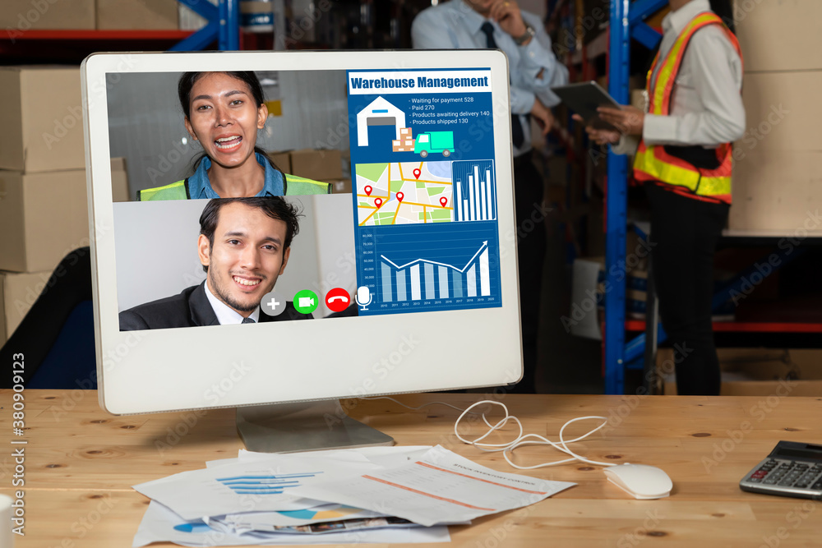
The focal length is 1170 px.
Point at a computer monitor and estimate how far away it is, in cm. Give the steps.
Location: (351, 244)
Edge pixels: (94, 237), (512, 224)
Span in the image = √((512 − 94)² + (237 − 224)²) = 418 px
Real span ≈ 49.0 cm
Depth = focal length × real span / span in the image = 1170 × 49.0 / 418 = 137.2 cm
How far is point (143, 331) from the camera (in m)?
1.325
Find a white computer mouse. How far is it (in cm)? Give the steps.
Location: (640, 480)
Edge pixels: (604, 471), (671, 488)
Span in the image = √((671 − 604)² + (488 − 471)²) = 69 px
Real span ≈ 7.4 cm
Depth = focal length × real span / span in the image = 1170 × 7.4 / 69 = 125.5 cm
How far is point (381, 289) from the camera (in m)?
1.383
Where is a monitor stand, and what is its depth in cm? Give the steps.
Location: (304, 427)
Edge pixels: (237, 424), (393, 439)
Span in the image = √((393 − 237)² + (439 − 424)²) = 157 px
Real span ≈ 19.3 cm
Depth = focal length × real span / span in the image = 1170 × 19.3 / 157 = 143.8 cm
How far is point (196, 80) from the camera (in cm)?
134.2
